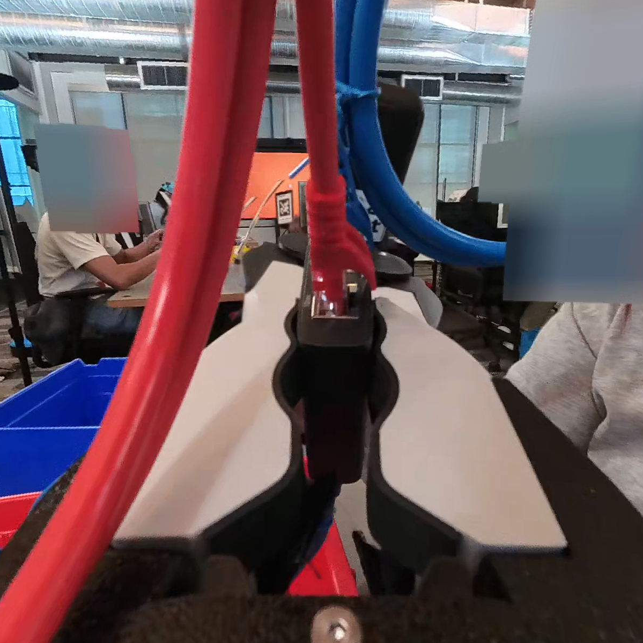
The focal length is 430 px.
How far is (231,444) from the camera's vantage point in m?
0.078

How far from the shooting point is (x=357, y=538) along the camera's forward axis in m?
0.385

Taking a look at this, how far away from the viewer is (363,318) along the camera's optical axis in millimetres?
106

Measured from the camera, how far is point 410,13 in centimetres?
450.5

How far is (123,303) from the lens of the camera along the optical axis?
174.5 centimetres

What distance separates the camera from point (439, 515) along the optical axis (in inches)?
2.57

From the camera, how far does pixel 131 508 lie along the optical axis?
67 mm

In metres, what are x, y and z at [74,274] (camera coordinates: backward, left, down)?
(-1.985, 1.118, -0.206)

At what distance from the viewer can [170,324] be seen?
61 millimetres

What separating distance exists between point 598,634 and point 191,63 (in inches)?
3.50

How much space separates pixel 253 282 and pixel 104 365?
1.744 feet

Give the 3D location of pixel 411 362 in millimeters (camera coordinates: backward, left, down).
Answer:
(-98, -20, 10)

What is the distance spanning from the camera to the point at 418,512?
0.216 feet

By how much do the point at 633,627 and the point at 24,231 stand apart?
244.7cm

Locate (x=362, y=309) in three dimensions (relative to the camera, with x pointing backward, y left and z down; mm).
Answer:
(-108, -10, -3)
